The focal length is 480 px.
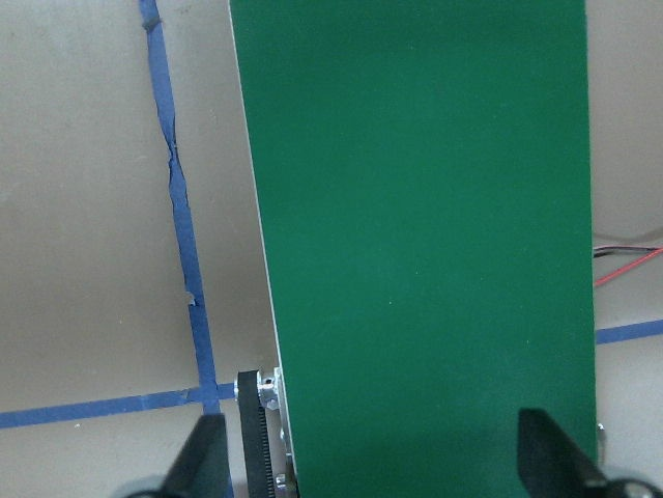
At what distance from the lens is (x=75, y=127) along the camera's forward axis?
0.859 ft

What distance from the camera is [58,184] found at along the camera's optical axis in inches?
10.46

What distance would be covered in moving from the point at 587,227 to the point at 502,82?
0.077 metres

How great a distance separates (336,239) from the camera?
0.212 metres

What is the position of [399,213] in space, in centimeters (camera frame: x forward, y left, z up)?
(21.3, -2.9, 1.6)

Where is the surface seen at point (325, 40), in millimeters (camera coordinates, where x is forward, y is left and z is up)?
(198, 3, 86)

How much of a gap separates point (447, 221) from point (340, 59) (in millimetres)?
83

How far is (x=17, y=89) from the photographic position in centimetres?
25.6

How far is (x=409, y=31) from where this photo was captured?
0.201 m

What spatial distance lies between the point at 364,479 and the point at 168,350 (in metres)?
0.135

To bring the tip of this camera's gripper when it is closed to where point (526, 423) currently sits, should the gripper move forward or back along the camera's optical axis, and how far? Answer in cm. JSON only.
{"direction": "back", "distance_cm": 2.2}

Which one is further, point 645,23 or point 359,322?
point 645,23

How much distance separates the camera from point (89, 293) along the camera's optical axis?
27.6 cm

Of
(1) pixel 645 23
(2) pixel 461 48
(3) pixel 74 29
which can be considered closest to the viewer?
(2) pixel 461 48

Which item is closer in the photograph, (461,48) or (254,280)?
(461,48)

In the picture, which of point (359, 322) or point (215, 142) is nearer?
point (359, 322)

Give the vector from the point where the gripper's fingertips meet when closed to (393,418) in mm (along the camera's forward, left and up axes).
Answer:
(67, -16, -22)

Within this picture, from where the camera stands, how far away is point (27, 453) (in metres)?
0.288

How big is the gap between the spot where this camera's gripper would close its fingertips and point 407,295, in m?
0.073

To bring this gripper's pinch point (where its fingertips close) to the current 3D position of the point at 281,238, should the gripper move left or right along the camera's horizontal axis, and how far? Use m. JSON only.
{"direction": "left", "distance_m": 0.034}

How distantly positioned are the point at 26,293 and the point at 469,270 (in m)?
0.243

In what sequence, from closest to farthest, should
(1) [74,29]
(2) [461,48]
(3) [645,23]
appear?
(2) [461,48], (1) [74,29], (3) [645,23]

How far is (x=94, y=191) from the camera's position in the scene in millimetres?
268

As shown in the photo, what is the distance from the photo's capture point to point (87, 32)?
0.255 m

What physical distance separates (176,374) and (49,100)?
0.552ft

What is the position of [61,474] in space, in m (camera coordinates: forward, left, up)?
(0.291, 0.166, -0.137)

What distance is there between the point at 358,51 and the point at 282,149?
5.2 cm
